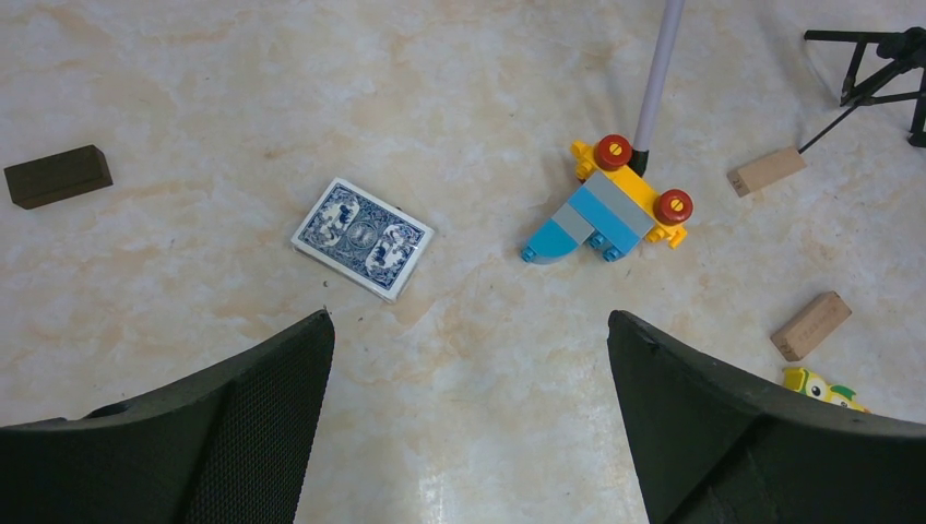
How far does the hand have to reach forward to get level with the dark brown block seen at <66, 175>? ~7.5 in
Which way to the dark brown block seen at <66, 175> from the tool tip, left or right? left
